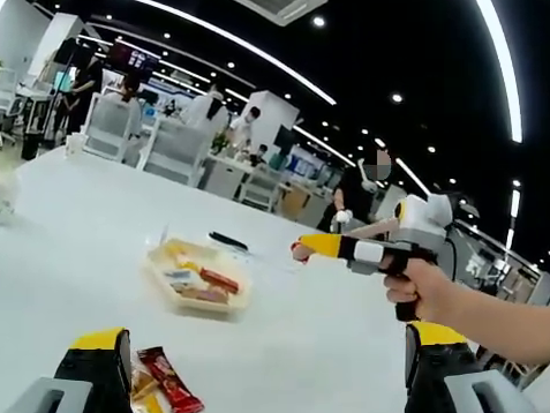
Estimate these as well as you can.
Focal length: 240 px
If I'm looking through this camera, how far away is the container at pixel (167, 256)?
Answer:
1.5 ft
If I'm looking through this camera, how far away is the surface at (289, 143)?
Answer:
13.7 ft
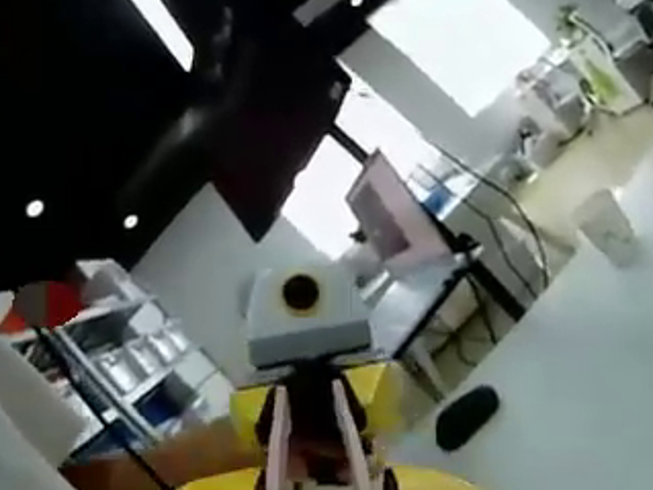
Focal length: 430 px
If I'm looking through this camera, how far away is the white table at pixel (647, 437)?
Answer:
0.8 ft
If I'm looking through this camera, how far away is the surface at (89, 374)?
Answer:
5.9 ft
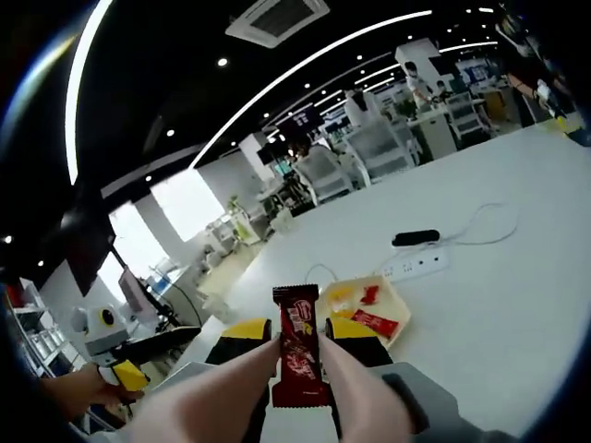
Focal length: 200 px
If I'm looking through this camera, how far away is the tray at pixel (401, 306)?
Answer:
0.8 ft
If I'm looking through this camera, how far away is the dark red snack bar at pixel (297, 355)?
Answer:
0.3 ft
